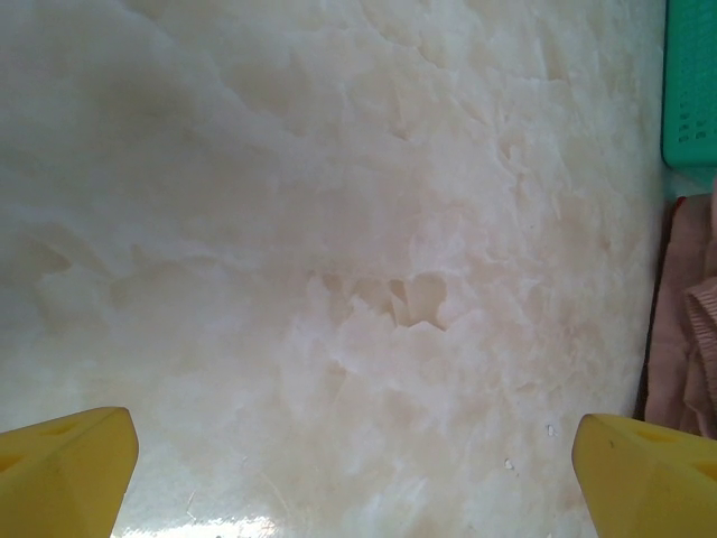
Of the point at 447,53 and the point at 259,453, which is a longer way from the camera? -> The point at 447,53.
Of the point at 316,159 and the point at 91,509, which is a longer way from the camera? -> The point at 316,159.
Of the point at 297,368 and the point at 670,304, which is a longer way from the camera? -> The point at 670,304.
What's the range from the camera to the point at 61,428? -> Roughly 8.1 centimetres.
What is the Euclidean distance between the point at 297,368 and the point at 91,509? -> Roughly 9.0 centimetres.
